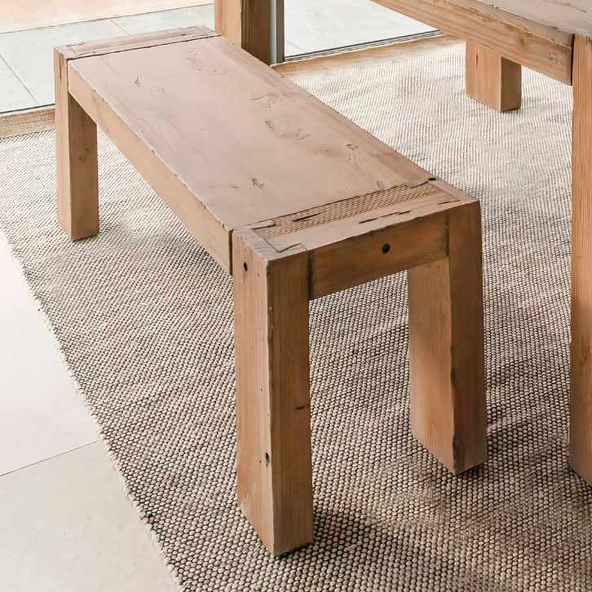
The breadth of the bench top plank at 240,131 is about 1.0 ft.
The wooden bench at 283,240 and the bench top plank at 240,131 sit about 1.5 ft from each other.
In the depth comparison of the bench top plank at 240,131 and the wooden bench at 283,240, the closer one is the wooden bench.
